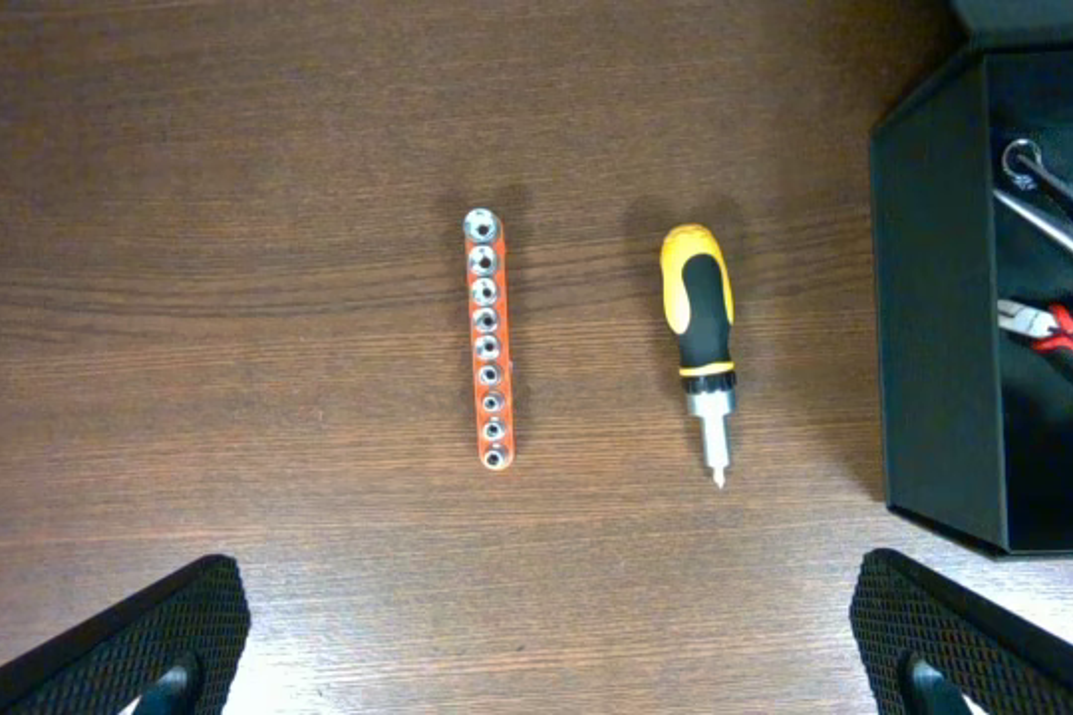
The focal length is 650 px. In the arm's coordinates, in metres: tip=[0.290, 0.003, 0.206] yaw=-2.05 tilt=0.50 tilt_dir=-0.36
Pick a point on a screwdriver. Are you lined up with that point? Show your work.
Screwdriver: at (696, 277)
Going straight down, the gripper lands at: (579, 448)
Gap right in the picture ~ 0.050 m
Gap up in the picture ~ 0.078 m
Picture right, in the arm's axes = (cos(yaw), sin(yaw)) = (cos(-2.05), sin(-2.05)) = (-0.461, -0.887)
Picture up, in the arm's axes = (-sin(yaw), cos(yaw)) = (0.887, -0.461)
Move = gap right * picture right + gap up * picture up = 0.050 * (-0.461, -0.887) + 0.078 * (0.887, -0.461) = (0.046, -0.080) m
Goal = tip + move = (0.290, 0.003) + (0.046, -0.080) = (0.336, -0.077) m
Distance to move = sqrt(0.046**2 + (-0.080)**2) = 0.092 m
Lined up (within 0.02 m)? 0.092 >= 0.02, so no
